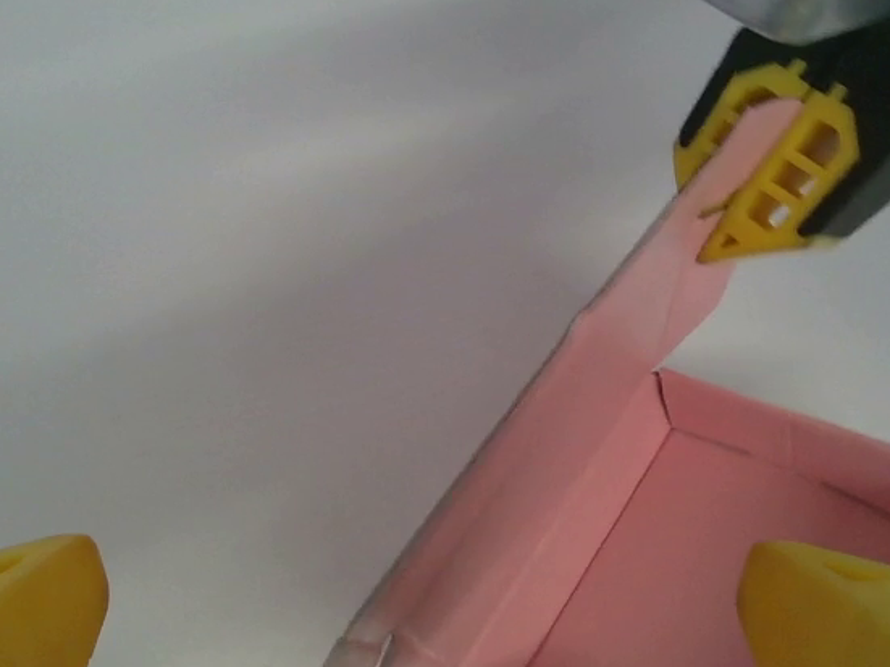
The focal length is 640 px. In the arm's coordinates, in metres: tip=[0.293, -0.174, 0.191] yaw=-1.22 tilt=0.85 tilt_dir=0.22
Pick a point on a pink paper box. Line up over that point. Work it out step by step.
Pink paper box: at (564, 587)
Where the gripper would land: (369, 585)
Gap right in the picture ~ 0.081 m
Gap up in the picture ~ -0.001 m
Picture right, in the arm's axes = (cos(yaw), sin(yaw)) = (cos(-1.22), sin(-1.22)) = (0.344, -0.939)
Picture up, in the arm's axes = (-sin(yaw), cos(yaw)) = (0.939, 0.344)
Move = gap right * picture right + gap up * picture up = 0.081 * (0.344, -0.939) + (-0.001) * (0.939, 0.344) = (0.027, -0.076) m
New position = tip + move = (0.293, -0.174) + (0.027, -0.076) = (0.320, -0.250) m
Length of the move = sqrt(0.027**2 + (-0.076)**2) = 0.081 m
Lined up already (within 0.02 m)? 0.081 >= 0.02, so no
